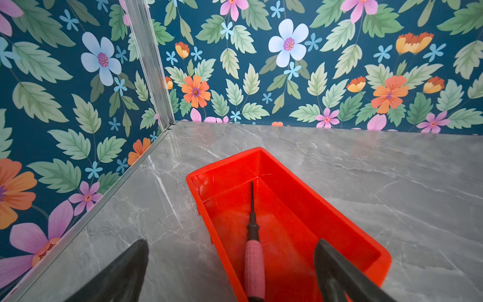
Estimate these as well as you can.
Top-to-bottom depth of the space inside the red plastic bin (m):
0.057 m
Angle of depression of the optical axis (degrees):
35°
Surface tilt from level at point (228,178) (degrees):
88°
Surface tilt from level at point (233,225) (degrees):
1°
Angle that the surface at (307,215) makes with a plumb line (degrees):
3°
